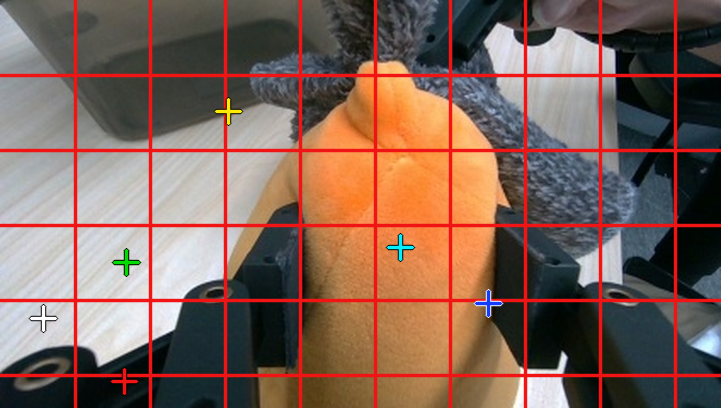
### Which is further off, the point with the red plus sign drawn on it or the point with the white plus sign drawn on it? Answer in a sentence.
The point with the white plus sign drawn on it.

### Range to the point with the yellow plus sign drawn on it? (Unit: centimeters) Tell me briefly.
Maybe 29.2 centimeters.

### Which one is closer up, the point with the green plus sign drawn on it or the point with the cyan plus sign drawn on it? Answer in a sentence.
The closer one is the point with the cyan plus sign drawn on it.

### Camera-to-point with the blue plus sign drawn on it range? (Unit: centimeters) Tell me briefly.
8.5 centimeters.

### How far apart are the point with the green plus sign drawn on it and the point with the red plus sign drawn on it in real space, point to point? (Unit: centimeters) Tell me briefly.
Estimated: 18.1 centimeters.

